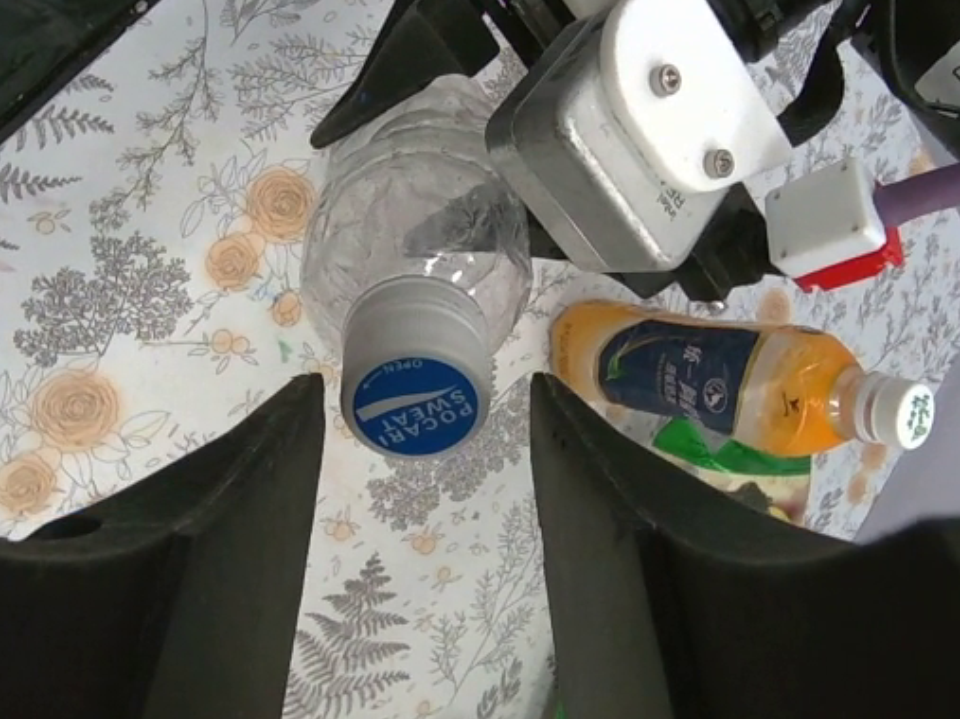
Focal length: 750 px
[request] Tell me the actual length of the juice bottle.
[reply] Around 21.4 centimetres, longest side.
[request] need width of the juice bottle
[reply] Close to 5.8 centimetres.
